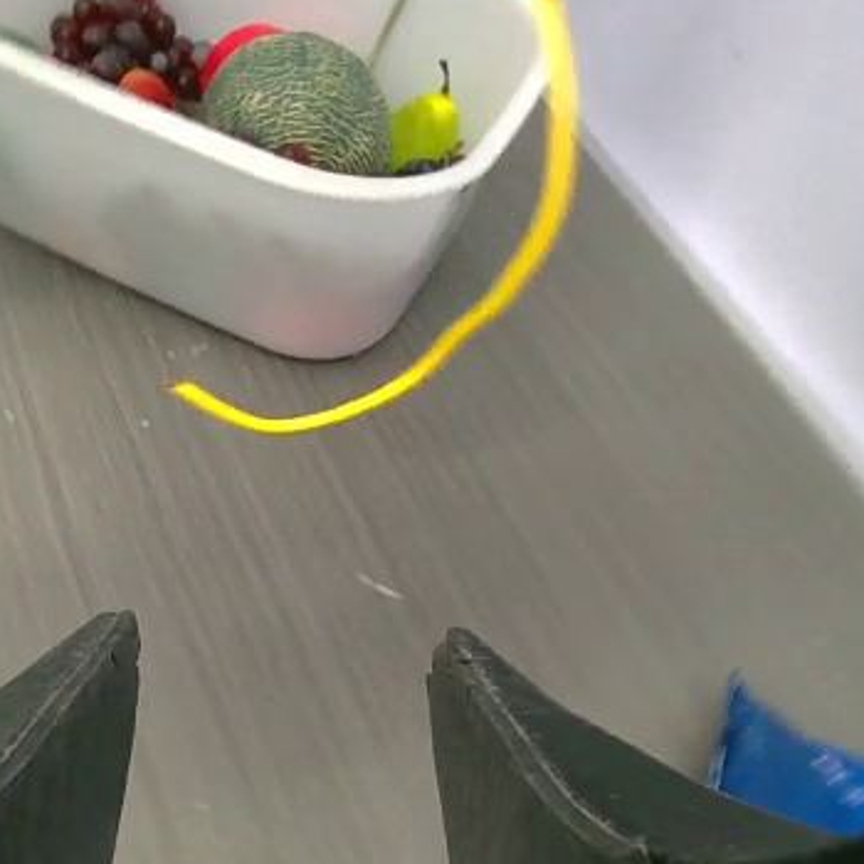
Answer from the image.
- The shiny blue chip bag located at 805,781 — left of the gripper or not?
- no
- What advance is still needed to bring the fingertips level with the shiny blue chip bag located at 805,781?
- approximately 11 cm
